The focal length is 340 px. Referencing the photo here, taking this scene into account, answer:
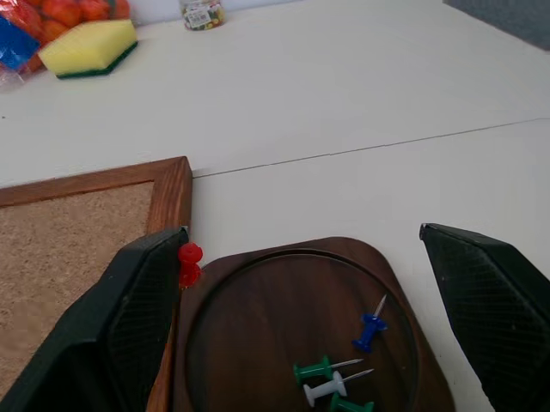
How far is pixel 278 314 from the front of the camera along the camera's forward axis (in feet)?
0.466

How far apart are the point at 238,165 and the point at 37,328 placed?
0.134 metres

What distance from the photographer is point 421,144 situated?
0.712 feet

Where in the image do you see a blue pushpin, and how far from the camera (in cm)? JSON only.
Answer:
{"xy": [371, 326], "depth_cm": 13.3}

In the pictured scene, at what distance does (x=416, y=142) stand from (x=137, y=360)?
209 millimetres

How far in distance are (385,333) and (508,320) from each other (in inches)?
2.88

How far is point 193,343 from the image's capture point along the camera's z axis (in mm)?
136

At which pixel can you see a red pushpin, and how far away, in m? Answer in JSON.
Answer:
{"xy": [188, 259], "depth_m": 0.094}

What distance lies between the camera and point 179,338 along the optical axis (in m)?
0.135

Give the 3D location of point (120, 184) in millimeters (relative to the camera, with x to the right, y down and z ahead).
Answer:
(-93, -14, 208)

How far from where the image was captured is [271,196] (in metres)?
0.194

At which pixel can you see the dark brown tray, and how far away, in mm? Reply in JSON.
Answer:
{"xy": [275, 335], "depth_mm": 136}

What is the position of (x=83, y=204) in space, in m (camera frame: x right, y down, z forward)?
(-0.112, -0.001, 0.201)

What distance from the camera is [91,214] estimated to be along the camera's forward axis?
0.636 ft

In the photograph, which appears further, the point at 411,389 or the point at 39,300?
the point at 39,300

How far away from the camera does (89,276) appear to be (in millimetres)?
163

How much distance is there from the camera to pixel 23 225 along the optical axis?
193 mm

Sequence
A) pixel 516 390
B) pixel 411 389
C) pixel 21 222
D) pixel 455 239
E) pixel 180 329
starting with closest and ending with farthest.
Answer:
pixel 516 390, pixel 455 239, pixel 411 389, pixel 180 329, pixel 21 222

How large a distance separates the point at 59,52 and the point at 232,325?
413mm

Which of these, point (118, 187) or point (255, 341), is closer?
point (255, 341)
